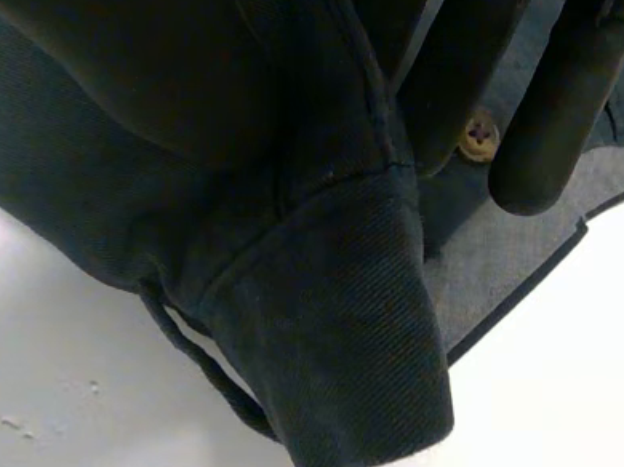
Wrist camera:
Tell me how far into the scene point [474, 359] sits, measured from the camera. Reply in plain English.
Relative to the camera, point [474, 359] sits at a depth of 18.3 centimeters.
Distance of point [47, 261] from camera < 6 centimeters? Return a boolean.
False
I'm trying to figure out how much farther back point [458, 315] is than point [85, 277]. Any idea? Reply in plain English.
Compared with point [85, 277], point [458, 315] is farther from the lens by 4.2 centimeters.
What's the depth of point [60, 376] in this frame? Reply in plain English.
Along the camera's viewing axis, point [60, 376] is 13.6 centimeters out.
